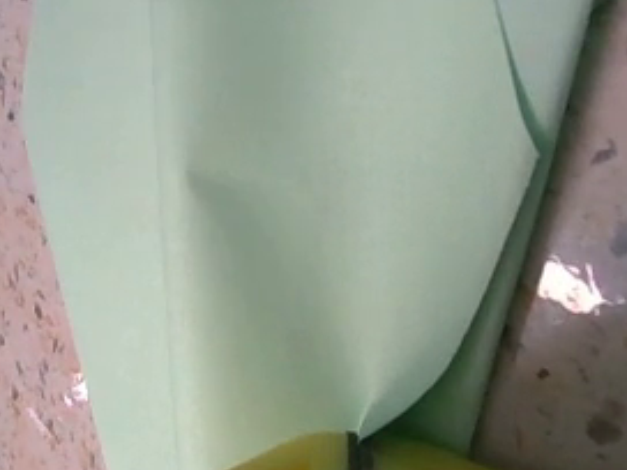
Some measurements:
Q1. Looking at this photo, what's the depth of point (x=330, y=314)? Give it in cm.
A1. 9.4 cm

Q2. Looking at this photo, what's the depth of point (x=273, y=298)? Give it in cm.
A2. 10.0 cm

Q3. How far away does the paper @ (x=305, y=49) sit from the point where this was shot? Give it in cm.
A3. 8.9 cm

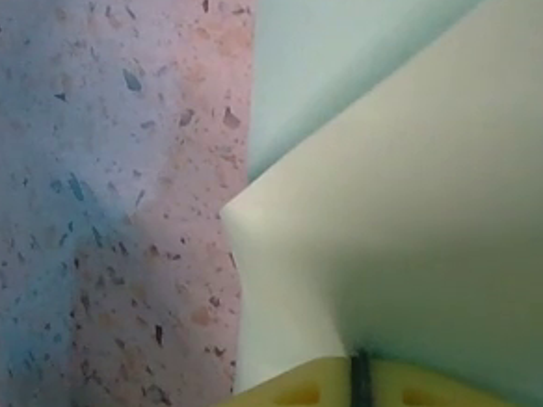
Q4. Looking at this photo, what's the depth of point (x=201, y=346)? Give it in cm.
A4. 12.0 cm

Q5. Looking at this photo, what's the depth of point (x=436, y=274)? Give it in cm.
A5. 8.3 cm

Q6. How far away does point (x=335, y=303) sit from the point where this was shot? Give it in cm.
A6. 9.4 cm

